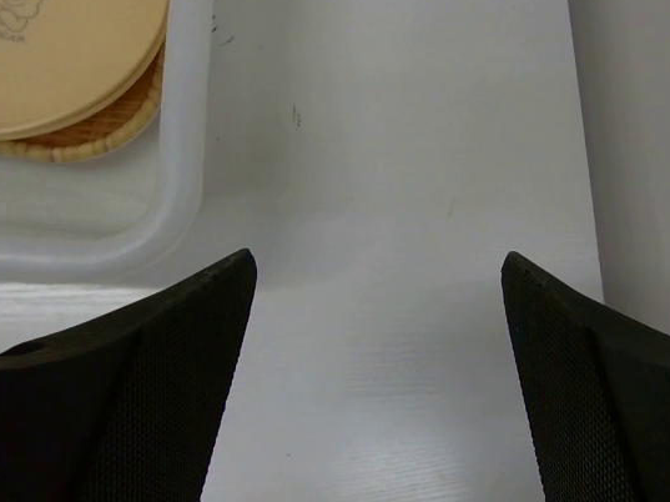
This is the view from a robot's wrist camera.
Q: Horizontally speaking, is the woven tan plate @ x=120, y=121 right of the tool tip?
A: no
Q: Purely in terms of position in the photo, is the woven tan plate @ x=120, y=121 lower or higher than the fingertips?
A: higher
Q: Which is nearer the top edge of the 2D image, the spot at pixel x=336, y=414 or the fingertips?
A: the fingertips
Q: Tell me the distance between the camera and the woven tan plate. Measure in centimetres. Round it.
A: about 31 cm
